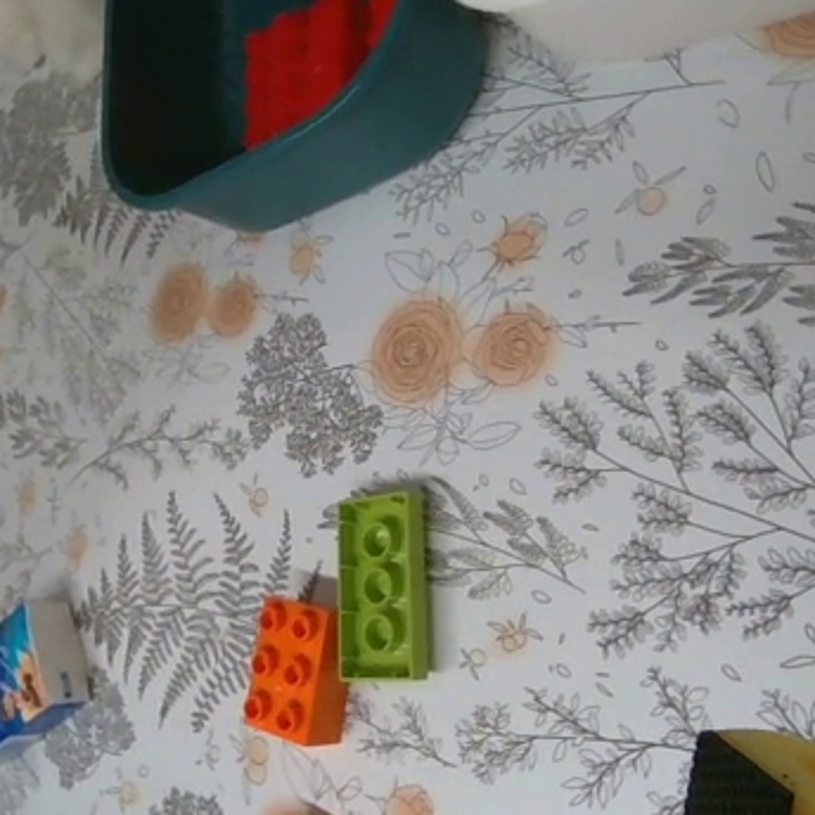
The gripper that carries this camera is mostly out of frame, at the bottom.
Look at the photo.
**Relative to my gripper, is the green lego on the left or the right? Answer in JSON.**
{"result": "right"}

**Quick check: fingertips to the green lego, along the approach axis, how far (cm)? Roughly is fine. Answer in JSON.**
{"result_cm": 20}

